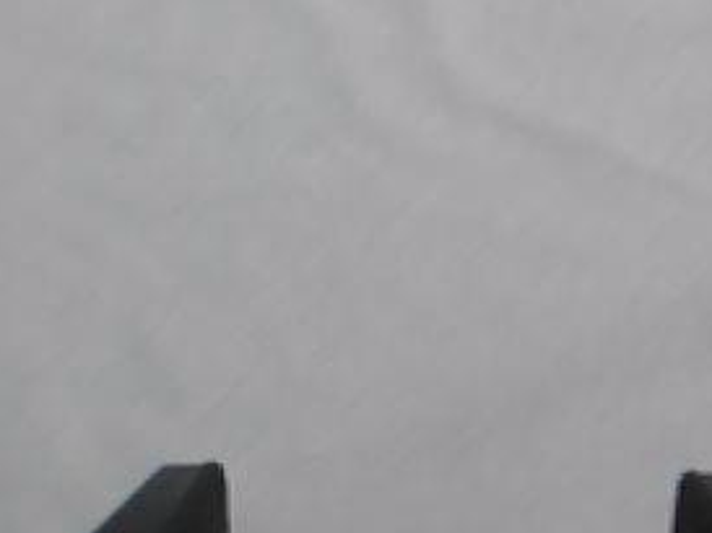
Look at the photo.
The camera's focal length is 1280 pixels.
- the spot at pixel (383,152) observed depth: 287 millimetres
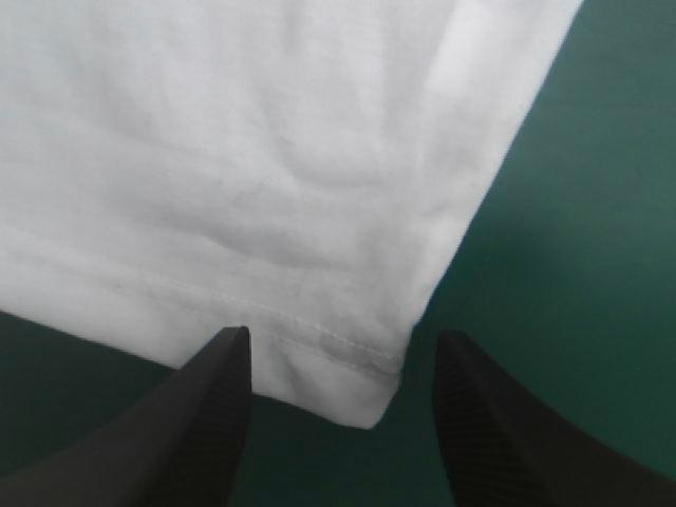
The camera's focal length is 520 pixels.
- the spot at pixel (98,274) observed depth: 133 millimetres
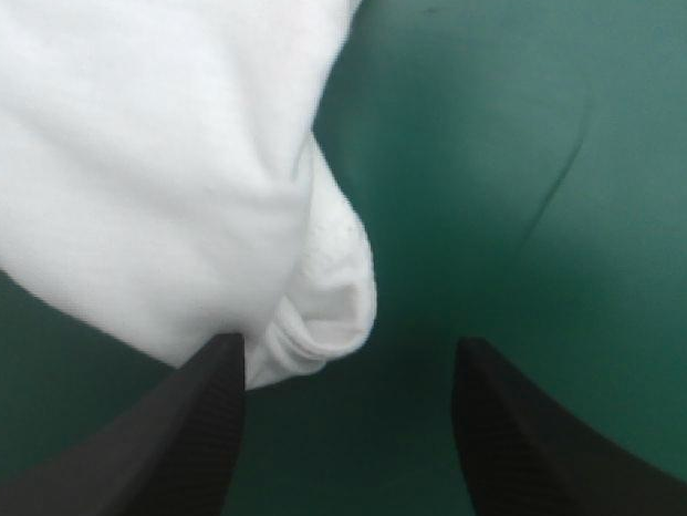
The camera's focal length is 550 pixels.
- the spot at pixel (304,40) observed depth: 106 millimetres
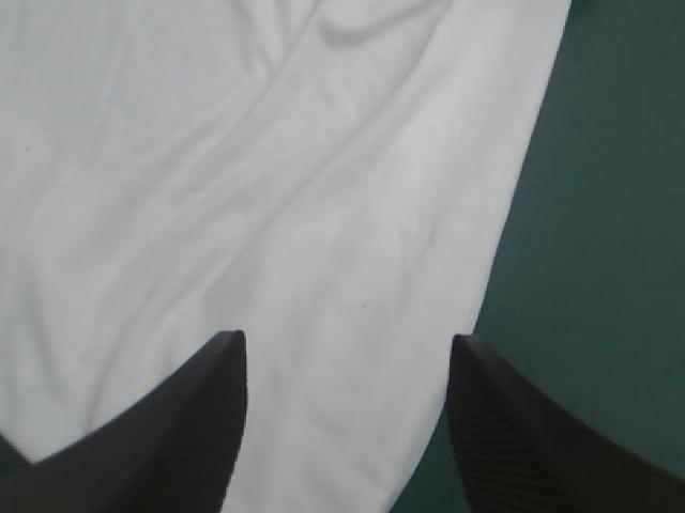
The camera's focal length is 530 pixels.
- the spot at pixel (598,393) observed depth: 274 millimetres
